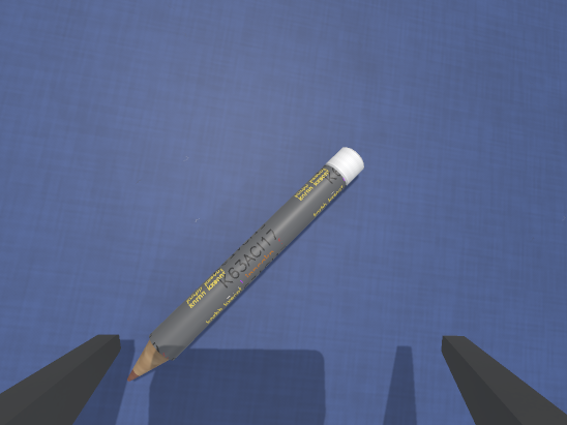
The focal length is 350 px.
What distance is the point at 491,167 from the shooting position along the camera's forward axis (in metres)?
0.16

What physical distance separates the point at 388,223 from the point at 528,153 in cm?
8.1

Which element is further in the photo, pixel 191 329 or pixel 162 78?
pixel 162 78

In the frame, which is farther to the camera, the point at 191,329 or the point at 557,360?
the point at 557,360

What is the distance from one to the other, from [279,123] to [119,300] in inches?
3.77

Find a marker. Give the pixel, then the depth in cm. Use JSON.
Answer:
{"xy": [247, 262], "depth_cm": 13.0}

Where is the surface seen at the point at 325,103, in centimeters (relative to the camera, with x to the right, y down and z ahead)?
(1.9, -4.9, 15.5)

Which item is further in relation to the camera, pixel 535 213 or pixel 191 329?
pixel 535 213

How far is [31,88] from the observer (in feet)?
0.46

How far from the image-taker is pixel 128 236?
139mm

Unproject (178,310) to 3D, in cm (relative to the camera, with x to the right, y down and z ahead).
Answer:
(-3.8, 3.5, 12.8)

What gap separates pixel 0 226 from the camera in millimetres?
134

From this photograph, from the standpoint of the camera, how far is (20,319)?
0.429ft

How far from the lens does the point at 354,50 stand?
16.0 cm

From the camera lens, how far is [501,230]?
0.16 meters

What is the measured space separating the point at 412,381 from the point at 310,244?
7.0cm

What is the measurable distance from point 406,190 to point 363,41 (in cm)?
7.3

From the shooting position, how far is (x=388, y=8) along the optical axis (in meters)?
0.17
